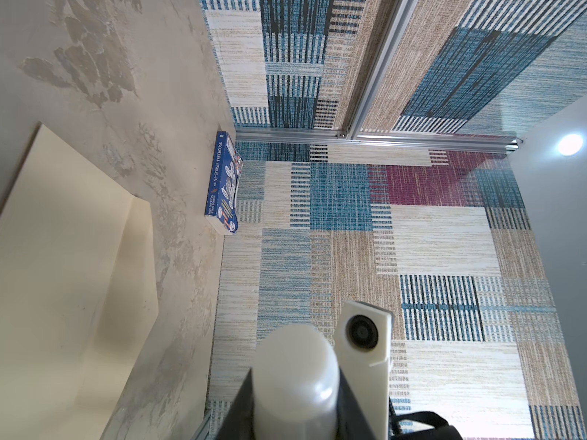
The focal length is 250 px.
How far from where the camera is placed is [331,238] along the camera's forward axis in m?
0.74

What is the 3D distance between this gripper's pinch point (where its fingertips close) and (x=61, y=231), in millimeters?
198

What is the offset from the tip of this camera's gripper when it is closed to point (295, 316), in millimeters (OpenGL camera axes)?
(5, -196, -579)

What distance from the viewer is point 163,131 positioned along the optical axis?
328 millimetres

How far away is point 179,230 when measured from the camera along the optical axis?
0.39 meters

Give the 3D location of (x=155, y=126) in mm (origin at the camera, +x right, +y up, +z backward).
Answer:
(-172, 109, -305)

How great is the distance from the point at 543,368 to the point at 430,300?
31.4cm

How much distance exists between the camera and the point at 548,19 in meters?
0.46

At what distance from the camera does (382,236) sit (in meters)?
0.74

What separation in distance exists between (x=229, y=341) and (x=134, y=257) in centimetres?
45.7

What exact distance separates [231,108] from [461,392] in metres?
0.95

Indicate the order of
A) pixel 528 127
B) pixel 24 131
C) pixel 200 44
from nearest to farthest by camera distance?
pixel 24 131 → pixel 200 44 → pixel 528 127

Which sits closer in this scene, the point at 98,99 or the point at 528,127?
the point at 98,99

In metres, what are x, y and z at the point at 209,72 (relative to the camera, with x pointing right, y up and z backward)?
(-0.171, 0.281, -0.495)

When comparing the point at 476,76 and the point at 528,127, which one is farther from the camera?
the point at 528,127

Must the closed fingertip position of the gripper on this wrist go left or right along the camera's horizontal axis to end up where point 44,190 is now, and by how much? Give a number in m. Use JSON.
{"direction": "left", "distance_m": 0.171}

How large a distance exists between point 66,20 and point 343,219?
26.45 inches

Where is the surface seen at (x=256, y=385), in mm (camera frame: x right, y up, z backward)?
(-10, -44, -71)

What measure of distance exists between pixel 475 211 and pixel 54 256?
0.95 meters

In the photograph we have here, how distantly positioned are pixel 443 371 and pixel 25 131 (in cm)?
85.1

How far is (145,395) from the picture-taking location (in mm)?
313

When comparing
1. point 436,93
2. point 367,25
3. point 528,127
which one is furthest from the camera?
point 528,127

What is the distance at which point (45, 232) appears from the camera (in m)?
0.17

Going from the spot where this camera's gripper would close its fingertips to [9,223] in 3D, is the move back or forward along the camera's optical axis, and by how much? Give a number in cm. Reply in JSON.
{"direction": "forward", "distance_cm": 5.3}

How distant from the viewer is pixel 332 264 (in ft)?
2.35

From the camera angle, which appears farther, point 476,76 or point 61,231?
point 476,76

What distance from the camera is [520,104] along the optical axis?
0.67 metres
